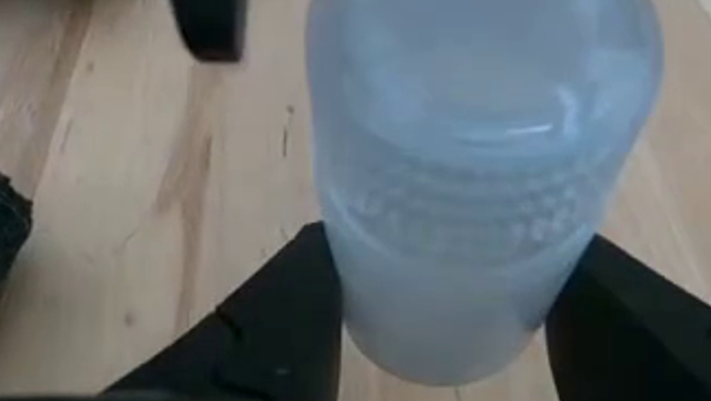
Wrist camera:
- Distance, the small white round bottle at x=480, y=126 to pixel x=566, y=186? Use centimeters.
= 1.0
- i need the depth for pixel x=480, y=64
Use centimeters.
= 6.4
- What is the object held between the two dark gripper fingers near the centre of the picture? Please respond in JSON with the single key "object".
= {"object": "translucent plastic bottle"}
- How far is pixel x=569, y=168 from where the picture was taken? Use centimeters.
= 6.3
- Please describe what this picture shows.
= A black gripper holds a translucent, whitish container above a light wooden surface, with parts of other dark objects visible at the upper left and left edge.
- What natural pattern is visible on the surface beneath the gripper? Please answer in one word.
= Grain
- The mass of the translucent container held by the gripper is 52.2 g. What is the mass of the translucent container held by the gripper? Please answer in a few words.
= 52.2 g
